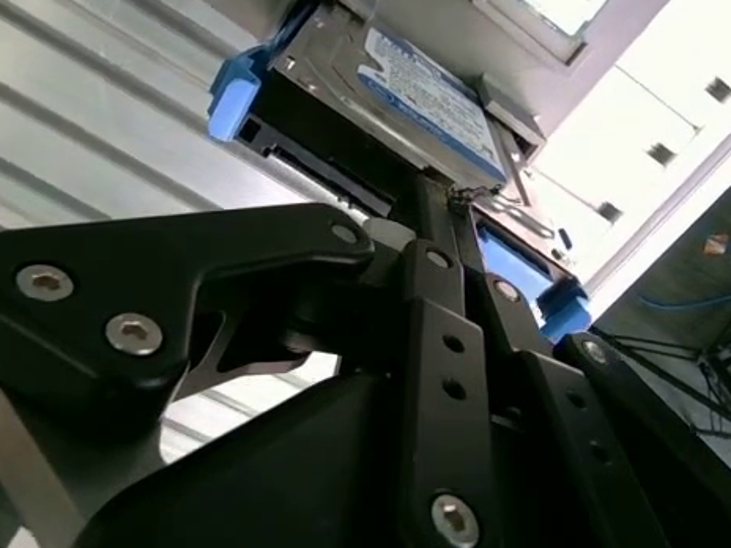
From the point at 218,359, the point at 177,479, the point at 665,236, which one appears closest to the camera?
the point at 177,479

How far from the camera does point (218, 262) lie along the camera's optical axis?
9.2 cm

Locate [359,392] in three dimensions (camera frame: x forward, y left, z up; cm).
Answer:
(8.6, 0.1, -1.6)

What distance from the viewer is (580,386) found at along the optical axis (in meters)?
0.097

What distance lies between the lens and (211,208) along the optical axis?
34.2 centimetres

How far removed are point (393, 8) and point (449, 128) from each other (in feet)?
0.340

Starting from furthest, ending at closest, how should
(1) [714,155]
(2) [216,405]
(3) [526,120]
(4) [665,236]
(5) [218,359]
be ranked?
(2) [216,405] > (4) [665,236] > (1) [714,155] > (3) [526,120] > (5) [218,359]

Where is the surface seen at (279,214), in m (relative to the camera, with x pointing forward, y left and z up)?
(0.109, 0.015, 0.010)

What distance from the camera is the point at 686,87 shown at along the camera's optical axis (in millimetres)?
297

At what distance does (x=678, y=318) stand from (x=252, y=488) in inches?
56.78

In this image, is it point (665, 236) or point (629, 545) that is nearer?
point (629, 545)

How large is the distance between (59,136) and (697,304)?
1.321m

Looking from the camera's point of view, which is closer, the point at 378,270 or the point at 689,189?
the point at 378,270

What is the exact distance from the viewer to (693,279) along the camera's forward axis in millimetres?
1283

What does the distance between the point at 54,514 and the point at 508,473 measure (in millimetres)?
55

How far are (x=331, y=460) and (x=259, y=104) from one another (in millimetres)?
104

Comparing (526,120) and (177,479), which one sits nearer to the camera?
(177,479)

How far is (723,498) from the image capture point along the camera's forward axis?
8.8 centimetres

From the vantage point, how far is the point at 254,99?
0.500 ft

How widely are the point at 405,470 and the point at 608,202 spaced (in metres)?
0.298

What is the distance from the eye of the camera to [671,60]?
0.953ft

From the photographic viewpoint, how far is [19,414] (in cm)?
7.2

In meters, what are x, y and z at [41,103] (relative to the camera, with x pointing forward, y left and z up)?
(0.315, 0.163, 0.086)
